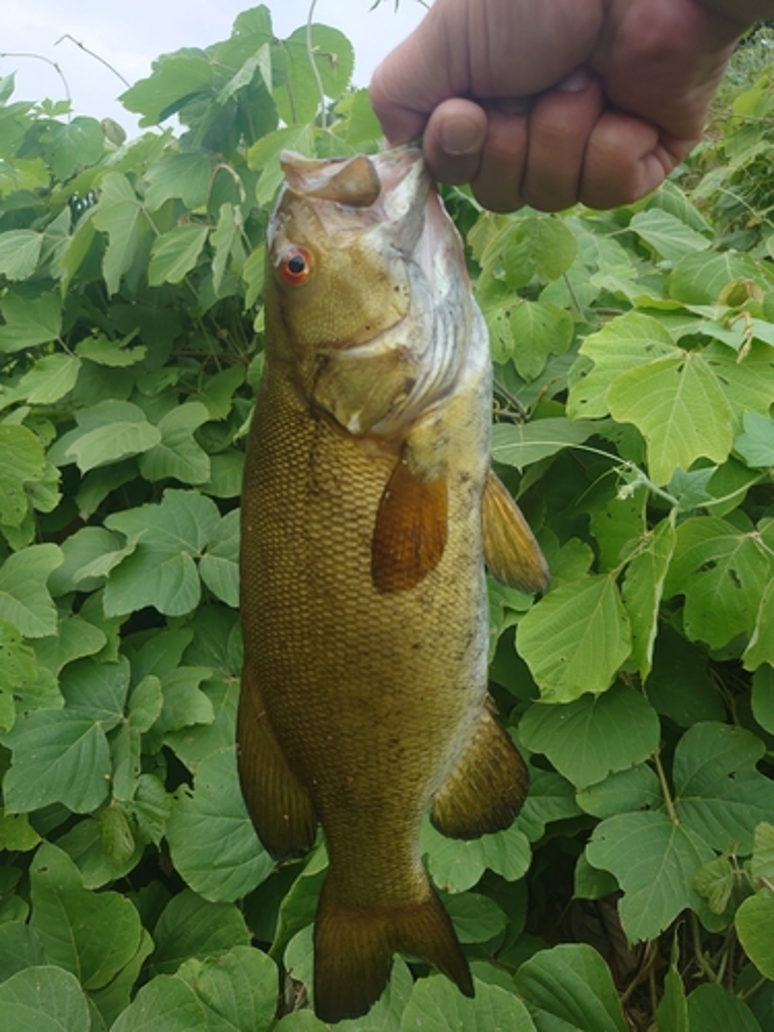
The estimated depth of the point at <298, 457> from the camera is 513 mm.
The extra depth of the broad leaf seen at <217, 834> over the green leaf seen at <647, 591> is 113 mm.
Taking depth into account, the broad leaf seen at <217, 834> and the green leaf seen at <647, 591> are 314 mm apart.
From where the picture was taken, the point at <671, 378> is about 704 mm away.
The depth of the point at <605, 739> is 738 mm.
The straight-line distance between the point at <671, 378> and the point at <727, 756> is 219 mm.
The distance from the point at <605, 739> to the point at <298, 457> is 318 mm.
